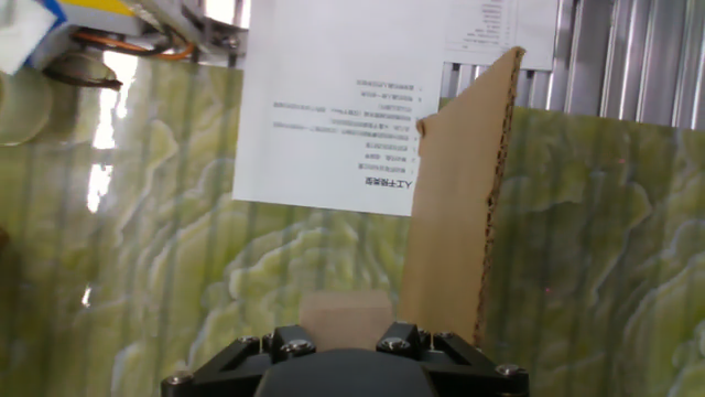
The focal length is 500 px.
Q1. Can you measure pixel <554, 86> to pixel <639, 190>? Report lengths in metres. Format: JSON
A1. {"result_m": 0.144}

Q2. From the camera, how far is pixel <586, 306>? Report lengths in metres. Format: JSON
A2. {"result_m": 0.538}

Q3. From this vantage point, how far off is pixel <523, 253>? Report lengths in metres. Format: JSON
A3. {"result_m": 0.536}

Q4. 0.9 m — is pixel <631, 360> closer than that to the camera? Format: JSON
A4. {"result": true}

